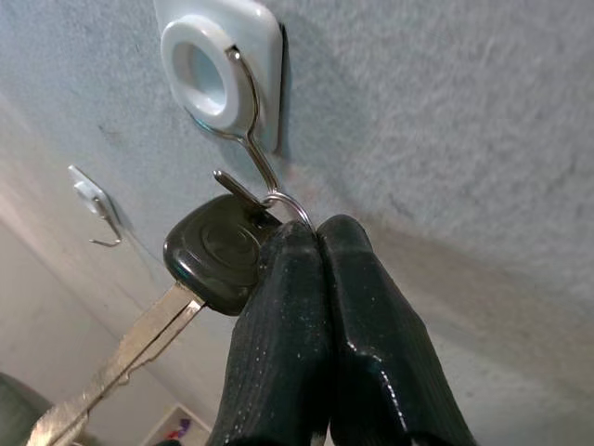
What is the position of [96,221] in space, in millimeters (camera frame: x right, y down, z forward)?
(-192, 3, 361)

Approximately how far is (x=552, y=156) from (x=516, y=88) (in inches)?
0.59

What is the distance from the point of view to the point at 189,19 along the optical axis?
9.7 cm

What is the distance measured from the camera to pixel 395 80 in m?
0.081

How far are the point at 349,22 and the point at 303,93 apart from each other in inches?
0.94

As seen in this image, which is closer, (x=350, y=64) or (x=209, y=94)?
(x=350, y=64)

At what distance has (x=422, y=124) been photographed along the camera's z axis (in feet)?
0.273

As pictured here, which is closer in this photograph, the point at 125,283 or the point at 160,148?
the point at 160,148

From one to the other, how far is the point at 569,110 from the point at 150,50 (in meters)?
0.125

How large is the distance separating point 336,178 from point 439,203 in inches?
1.22

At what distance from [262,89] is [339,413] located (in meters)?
0.079

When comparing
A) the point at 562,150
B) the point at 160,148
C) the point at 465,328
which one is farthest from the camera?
the point at 160,148

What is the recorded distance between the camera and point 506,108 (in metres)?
0.070

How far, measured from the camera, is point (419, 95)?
0.261ft

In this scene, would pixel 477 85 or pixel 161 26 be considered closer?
pixel 477 85

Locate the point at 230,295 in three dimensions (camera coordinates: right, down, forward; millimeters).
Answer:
(-18, 22, 106)

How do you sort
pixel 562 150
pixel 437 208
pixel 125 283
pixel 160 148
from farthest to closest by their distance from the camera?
pixel 125 283 → pixel 160 148 → pixel 437 208 → pixel 562 150

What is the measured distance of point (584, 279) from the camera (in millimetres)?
82

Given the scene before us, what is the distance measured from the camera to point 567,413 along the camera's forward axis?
0.368ft

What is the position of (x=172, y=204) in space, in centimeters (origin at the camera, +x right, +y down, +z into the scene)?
(-6.8, -0.7, 20.7)

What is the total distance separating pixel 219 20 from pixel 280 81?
0.070 ft

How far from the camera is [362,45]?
0.266 feet

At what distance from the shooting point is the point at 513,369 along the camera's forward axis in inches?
4.61
